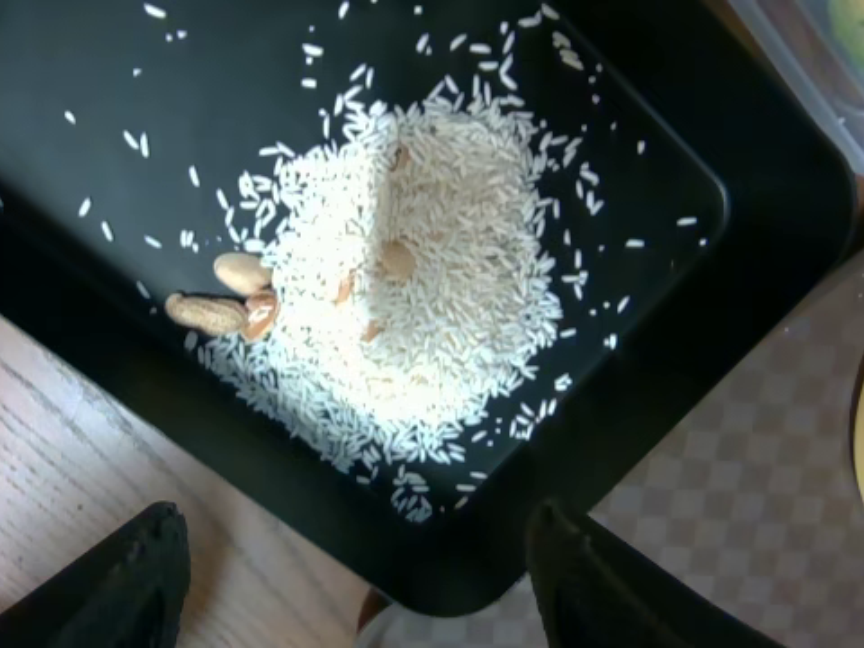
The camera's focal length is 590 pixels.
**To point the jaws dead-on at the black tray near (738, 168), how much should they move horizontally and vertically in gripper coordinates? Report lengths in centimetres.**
Right 12.8 centimetres / up 3.4 centimetres.

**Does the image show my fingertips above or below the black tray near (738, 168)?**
Below.

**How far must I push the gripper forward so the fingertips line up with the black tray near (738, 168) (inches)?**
4.9 inches.

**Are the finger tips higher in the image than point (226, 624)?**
Yes.

